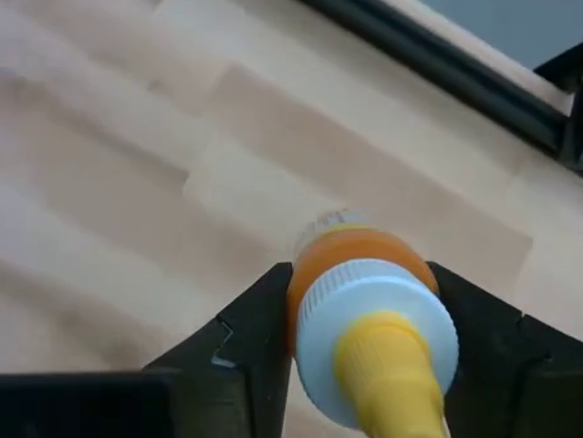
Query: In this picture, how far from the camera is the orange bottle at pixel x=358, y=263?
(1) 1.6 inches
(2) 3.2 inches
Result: 2
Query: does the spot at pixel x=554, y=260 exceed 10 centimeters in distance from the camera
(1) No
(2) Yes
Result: 2
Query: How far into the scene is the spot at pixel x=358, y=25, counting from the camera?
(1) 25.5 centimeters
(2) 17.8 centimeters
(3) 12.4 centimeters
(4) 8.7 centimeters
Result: 1
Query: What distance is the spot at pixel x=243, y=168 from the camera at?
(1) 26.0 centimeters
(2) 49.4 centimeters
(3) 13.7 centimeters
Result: 1
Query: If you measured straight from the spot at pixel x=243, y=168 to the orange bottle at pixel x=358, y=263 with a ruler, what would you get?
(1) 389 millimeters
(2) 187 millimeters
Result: 2
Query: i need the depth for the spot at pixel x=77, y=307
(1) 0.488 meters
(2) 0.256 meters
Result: 2
